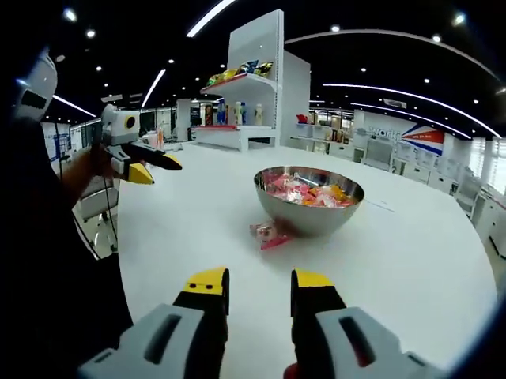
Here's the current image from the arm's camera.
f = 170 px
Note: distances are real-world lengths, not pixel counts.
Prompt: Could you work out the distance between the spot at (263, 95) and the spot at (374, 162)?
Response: 1719 millimeters

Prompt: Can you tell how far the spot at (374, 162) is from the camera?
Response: 1868 millimeters

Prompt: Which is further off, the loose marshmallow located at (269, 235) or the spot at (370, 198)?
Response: the spot at (370, 198)

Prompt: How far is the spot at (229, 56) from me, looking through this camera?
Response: 1344 millimeters

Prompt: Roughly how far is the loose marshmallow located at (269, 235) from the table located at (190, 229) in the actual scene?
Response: 149 millimeters

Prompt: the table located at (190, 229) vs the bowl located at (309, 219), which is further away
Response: the table

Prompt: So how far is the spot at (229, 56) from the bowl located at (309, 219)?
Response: 1912 millimeters

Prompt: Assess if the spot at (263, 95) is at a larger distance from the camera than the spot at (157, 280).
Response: yes

